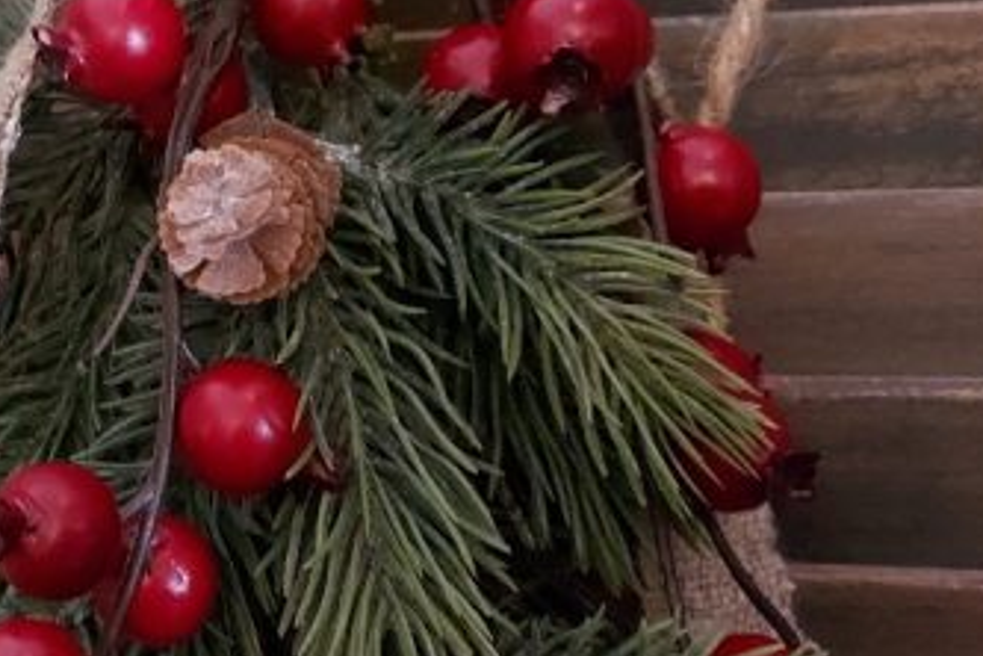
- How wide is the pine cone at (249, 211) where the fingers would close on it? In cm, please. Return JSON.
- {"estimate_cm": 3.4}
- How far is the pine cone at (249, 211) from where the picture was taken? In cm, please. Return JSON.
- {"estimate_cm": 48.7}
